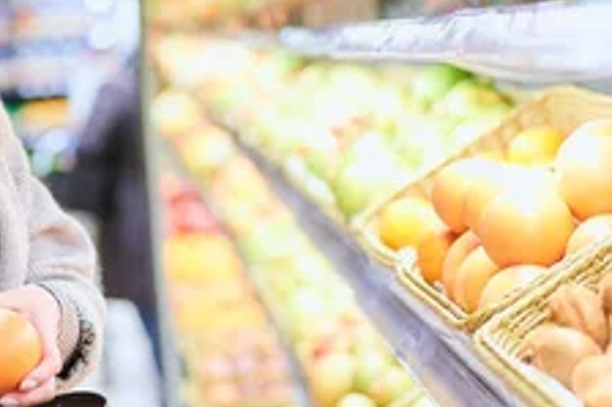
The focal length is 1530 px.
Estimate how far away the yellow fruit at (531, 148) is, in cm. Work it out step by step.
Edges: (507, 145), (561, 145)
Physical span ≈ 7.5 cm
Span in the image = 561 - 507 = 54 px
Depth = focal length × physical span / span in the image = 1530 × 7.5 / 54 = 212.5 cm
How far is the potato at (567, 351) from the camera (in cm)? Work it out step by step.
Edges: (523, 351), (602, 352)
Physical span ≈ 7.1 cm
Span in the image = √((602 - 523)² + (352 - 351)²) = 79 px
Depth = focal length × physical span / span in the image = 1530 × 7.1 / 79 = 137.5 cm
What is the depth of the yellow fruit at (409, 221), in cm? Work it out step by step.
Edges: (378, 241), (431, 205)
Physical span ≈ 9.5 cm
Span in the image = √((431 - 378)² + (241 - 205)²) = 64 px
Depth = focal length × physical span / span in the image = 1530 × 9.5 / 64 = 227.1 cm
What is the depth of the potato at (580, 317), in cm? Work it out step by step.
Edges: (551, 295), (611, 329)
Physical span ≈ 6.6 cm
Span in the image = √((611 - 551)² + (329 - 295)²) = 69 px
Depth = focal length × physical span / span in the image = 1530 × 6.6 / 69 = 146.3 cm
